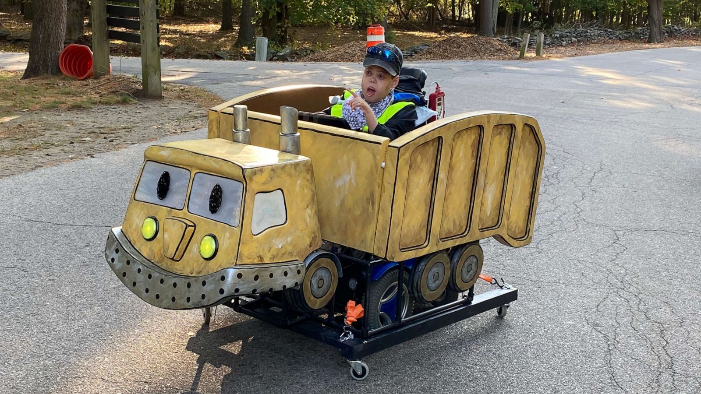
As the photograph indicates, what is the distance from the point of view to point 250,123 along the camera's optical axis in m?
3.60

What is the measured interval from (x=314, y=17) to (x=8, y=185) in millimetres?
19633

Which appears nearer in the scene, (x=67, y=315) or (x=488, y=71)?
(x=67, y=315)

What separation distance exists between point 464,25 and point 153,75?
113 feet

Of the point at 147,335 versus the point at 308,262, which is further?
the point at 147,335

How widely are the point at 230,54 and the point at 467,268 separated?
21.7 m

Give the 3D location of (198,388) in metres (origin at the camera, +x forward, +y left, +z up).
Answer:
(3.14, 0.68, -0.86)

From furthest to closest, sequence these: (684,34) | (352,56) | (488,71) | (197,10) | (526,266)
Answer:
1. (197,10)
2. (684,34)
3. (352,56)
4. (488,71)
5. (526,266)

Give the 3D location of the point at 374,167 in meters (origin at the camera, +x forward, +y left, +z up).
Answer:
(3.06, -0.11, 0.13)

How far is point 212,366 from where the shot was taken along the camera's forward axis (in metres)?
3.35

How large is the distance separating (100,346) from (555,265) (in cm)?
305

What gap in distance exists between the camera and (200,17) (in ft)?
136

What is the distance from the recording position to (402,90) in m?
3.82

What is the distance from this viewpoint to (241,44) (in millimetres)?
27312

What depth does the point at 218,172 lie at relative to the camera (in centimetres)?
286

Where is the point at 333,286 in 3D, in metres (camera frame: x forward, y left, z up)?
(3.16, 0.08, -0.41)

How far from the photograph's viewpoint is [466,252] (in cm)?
365

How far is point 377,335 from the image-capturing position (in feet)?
10.7

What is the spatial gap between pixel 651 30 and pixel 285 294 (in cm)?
3384

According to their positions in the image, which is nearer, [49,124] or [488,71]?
[49,124]

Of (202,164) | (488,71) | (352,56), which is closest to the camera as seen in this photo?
(202,164)

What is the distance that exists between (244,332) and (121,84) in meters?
9.54

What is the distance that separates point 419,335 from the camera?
11.5 ft
